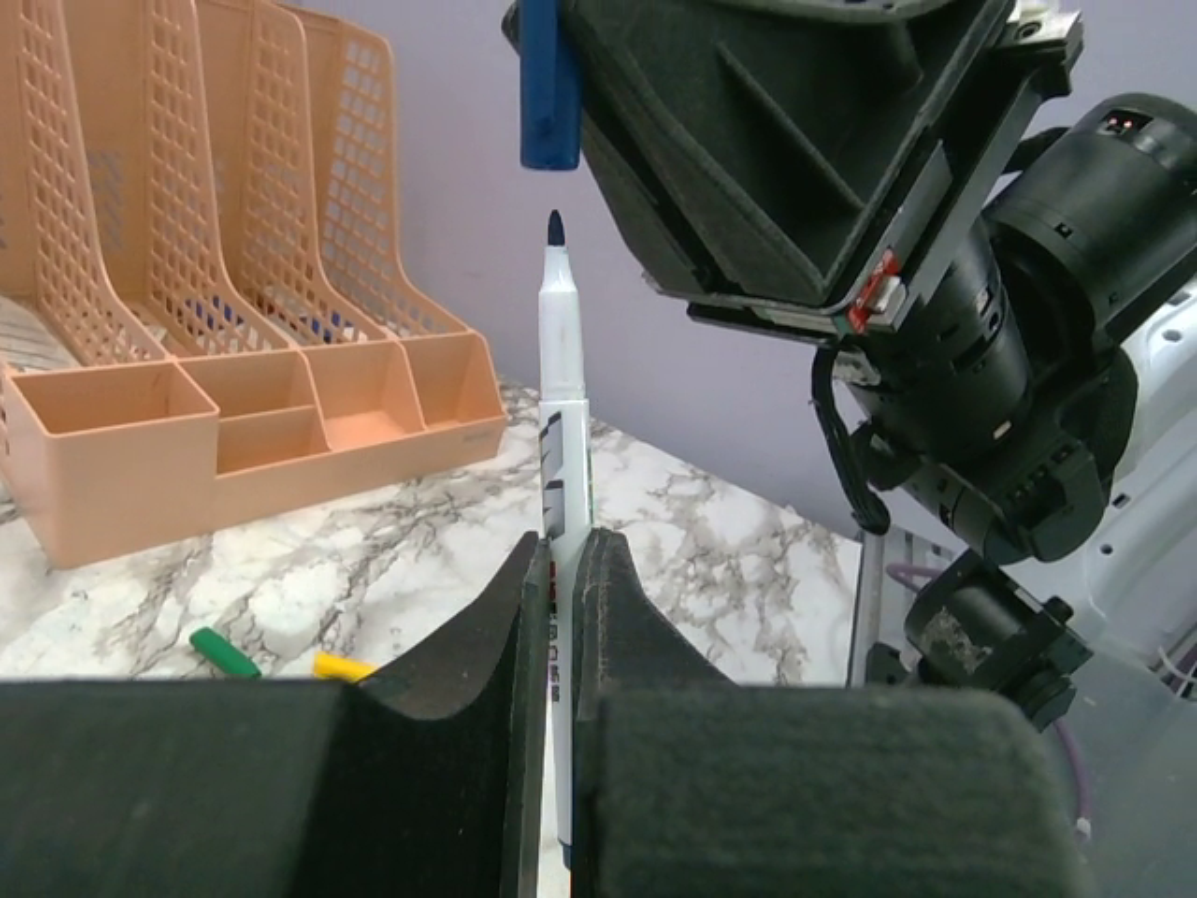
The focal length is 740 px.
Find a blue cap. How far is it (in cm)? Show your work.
Pixel: (550, 83)
Opposite edges: (521, 85), (581, 84)
Span in the image = sqrt((581 - 521)^2 + (85 - 84)^2) = 60 px
Real span ≈ 1.1 cm
Distance = focal length * real span / span in the image = 740 * 1.1 / 60 = 13.6 cm
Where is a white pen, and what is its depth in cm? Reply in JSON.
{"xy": [567, 504], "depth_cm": 14.1}
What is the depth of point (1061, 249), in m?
0.223
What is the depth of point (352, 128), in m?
0.673
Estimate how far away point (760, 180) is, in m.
0.156
